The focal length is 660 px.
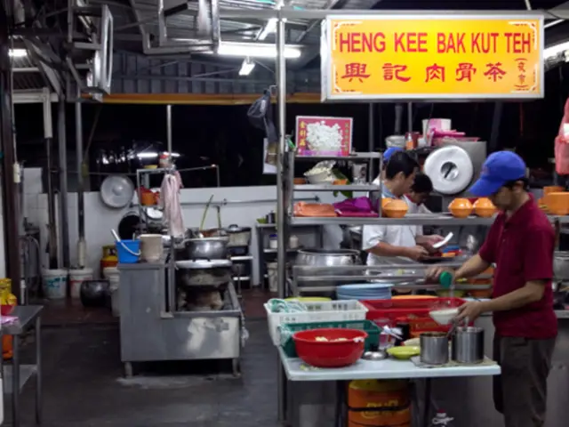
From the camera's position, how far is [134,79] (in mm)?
10664

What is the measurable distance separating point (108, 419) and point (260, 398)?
3.87 feet

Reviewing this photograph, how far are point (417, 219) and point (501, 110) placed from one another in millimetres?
6351

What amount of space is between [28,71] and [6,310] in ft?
17.6

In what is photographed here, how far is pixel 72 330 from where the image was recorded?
25.2 ft

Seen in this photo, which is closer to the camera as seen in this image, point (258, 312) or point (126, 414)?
point (126, 414)

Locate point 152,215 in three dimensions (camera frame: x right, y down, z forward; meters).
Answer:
(-1.90, 0.03, 9.58)

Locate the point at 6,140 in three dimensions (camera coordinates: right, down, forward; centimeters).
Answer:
(-291, -76, 696)

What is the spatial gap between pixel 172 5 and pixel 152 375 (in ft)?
10.8

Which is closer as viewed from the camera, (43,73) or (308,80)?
(43,73)

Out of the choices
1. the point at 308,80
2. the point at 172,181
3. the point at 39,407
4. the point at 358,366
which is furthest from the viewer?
the point at 308,80

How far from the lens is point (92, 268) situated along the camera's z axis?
33.4 ft

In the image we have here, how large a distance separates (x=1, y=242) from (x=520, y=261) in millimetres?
5620

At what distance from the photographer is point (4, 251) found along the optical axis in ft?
23.2

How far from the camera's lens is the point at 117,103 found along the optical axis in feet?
34.0

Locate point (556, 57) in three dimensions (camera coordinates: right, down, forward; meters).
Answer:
(2.97, -1.70, 7.25)

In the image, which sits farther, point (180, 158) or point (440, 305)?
point (180, 158)

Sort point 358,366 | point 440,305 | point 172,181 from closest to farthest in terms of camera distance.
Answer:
1. point 358,366
2. point 440,305
3. point 172,181

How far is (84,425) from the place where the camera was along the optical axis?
4758 millimetres

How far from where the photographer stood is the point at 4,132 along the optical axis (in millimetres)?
6930

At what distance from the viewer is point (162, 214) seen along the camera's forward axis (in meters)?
9.05

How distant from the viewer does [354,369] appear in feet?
9.48

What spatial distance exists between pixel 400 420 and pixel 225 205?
24.3 ft
